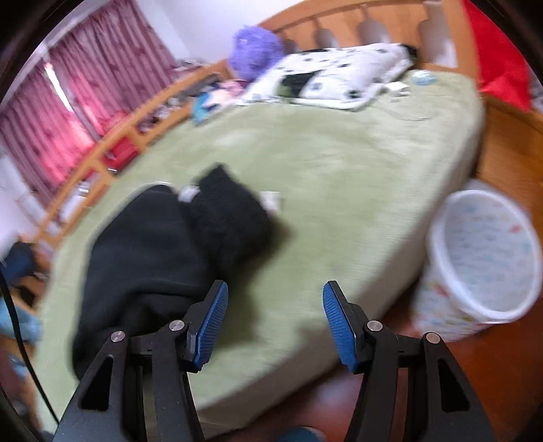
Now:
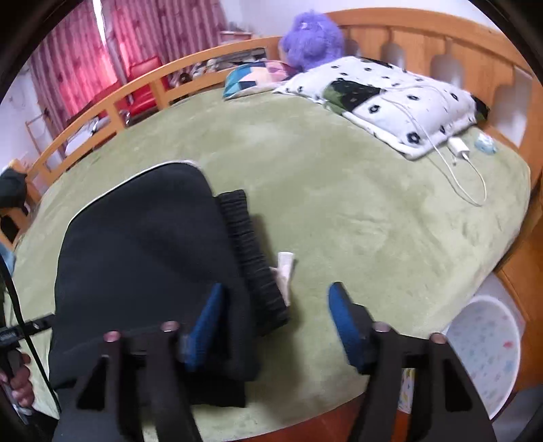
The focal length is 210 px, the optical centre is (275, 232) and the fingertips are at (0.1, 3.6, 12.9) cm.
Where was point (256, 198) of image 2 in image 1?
[239, 175]
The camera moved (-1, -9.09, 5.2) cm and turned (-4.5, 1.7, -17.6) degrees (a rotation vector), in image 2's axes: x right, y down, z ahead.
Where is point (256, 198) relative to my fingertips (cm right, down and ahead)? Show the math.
In image 1: (239, 175)
Lens distortion: small
With the camera's turn undone = (239, 175) rotated by (4.5, -1.7, 17.6) degrees = (254, 147)
Shift in y = 147 - 198 = -51 px
Pixels from centre = 147 - 232 = -85 px
Depth = (focal length * move down - pixels from centre * move ahead) / shift = (210 * (-9.09) - (-85) * 5.2) / (-51) = (-1908.9 - (-442)) / (-51) = -1466.9 / (-51) = 28.8 cm
Right of the camera = (x - centre x) * depth / focal length = (256 - 275) * 28.8 / 210 = -2.6 cm
Down from the camera = (y - centre y) * depth / focal length = (198 - 232) * 28.8 / 210 = -4.7 cm
Offset = (right, down, depth) - fingertips = (-2.6, -4.7, 28.8) - (0.1, 3.6, 12.9) = (-2.7, -8.3, 15.9) cm
Would closing now pinch that exact spot? no
